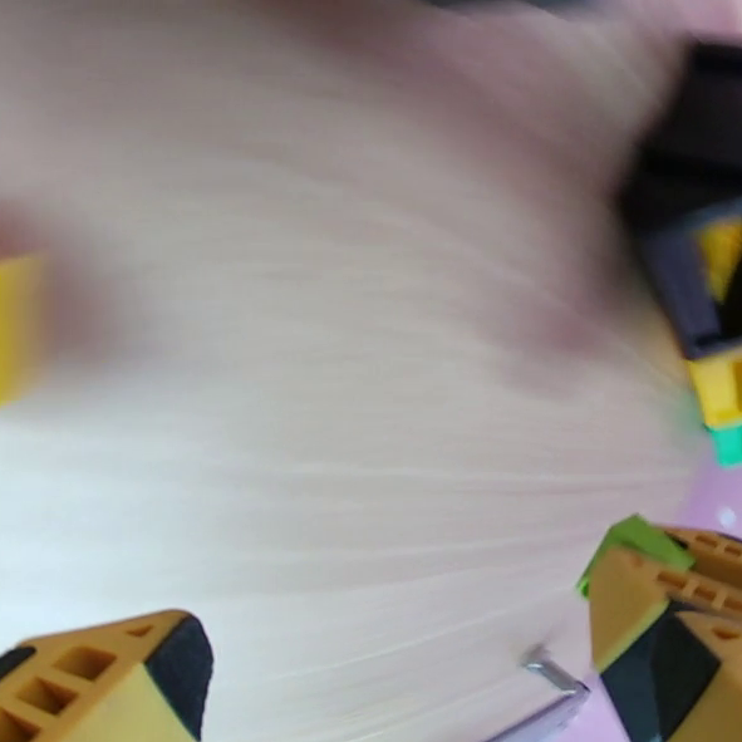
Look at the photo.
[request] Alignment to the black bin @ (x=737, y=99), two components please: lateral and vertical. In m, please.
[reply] 0.157 to the right, then 0.125 up
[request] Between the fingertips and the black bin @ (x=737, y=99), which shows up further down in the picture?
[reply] the fingertips
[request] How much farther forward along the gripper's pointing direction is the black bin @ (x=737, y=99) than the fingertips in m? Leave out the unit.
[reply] 0.185
